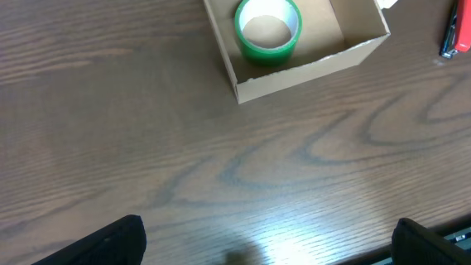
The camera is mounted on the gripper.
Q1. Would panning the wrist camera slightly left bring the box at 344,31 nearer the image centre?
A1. no

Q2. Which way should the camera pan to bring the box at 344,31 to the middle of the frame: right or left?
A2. right

